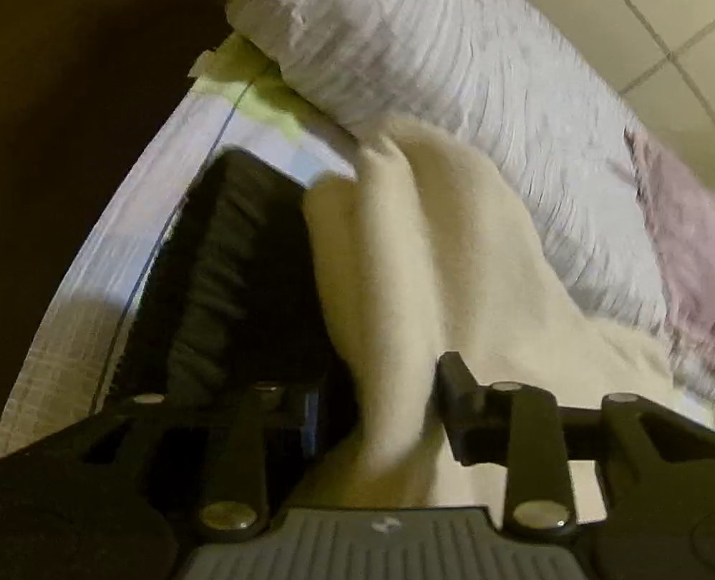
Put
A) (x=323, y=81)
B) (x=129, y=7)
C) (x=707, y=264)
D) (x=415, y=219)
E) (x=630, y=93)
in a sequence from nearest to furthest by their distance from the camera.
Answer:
(x=415, y=219) → (x=323, y=81) → (x=707, y=264) → (x=129, y=7) → (x=630, y=93)

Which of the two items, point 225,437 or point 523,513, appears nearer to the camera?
point 523,513

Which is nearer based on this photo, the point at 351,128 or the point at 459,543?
the point at 459,543

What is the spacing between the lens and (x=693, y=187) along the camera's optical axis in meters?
0.952

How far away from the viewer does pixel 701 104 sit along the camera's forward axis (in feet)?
6.433

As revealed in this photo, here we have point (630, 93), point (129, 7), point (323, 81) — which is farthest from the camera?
point (630, 93)

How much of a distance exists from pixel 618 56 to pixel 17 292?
2197 millimetres

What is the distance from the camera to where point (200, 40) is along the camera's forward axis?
1240mm

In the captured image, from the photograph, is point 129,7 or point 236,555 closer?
point 236,555

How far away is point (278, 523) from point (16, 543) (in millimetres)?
34

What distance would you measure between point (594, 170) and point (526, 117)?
0.918 feet

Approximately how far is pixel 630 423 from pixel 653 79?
2385 mm

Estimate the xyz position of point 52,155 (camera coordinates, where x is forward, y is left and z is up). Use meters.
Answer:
(0.883, 0.585, 0.241)

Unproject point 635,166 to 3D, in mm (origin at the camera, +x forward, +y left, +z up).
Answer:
(995, -581, 249)

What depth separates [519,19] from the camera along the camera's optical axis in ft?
2.604

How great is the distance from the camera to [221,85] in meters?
0.460

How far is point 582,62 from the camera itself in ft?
3.241

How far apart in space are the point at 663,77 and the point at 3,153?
7.707 ft

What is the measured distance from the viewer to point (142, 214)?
0.369 meters

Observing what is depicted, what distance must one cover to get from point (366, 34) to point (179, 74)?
87.5 cm

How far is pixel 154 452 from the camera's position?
7.7cm

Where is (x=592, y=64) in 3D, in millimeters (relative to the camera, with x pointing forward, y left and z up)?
(1927, -971, 922)

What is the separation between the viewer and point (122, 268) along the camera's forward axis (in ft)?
1.125
